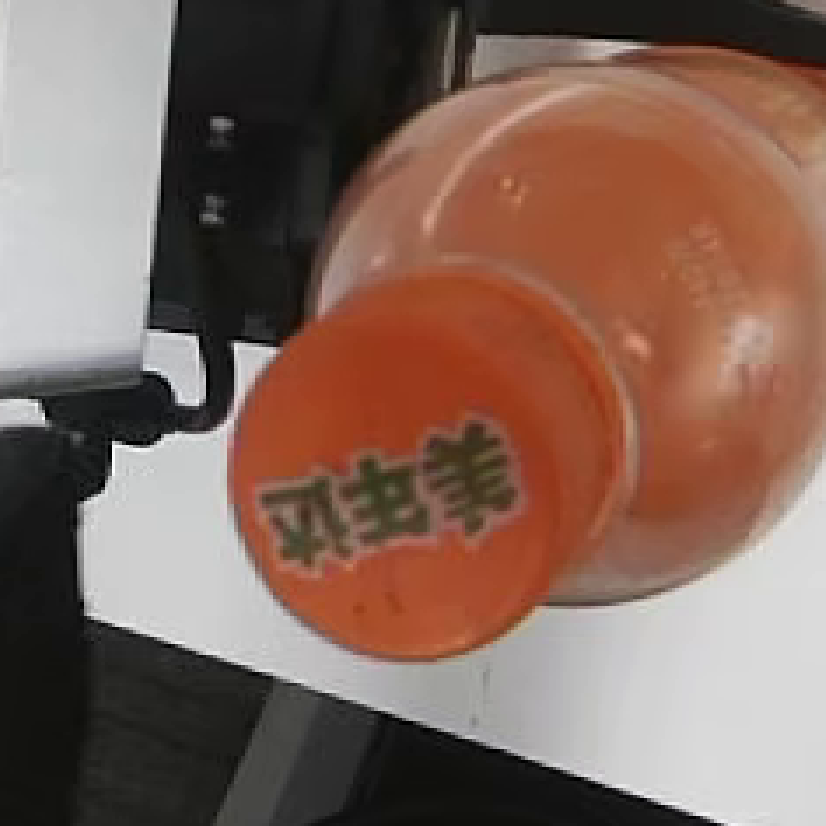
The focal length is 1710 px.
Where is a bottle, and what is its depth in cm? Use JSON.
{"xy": [607, 285], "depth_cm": 15.8}
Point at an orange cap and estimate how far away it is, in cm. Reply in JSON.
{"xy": [435, 446], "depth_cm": 13.4}
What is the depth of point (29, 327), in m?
0.22
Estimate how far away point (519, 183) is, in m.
0.17
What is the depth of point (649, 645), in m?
0.38
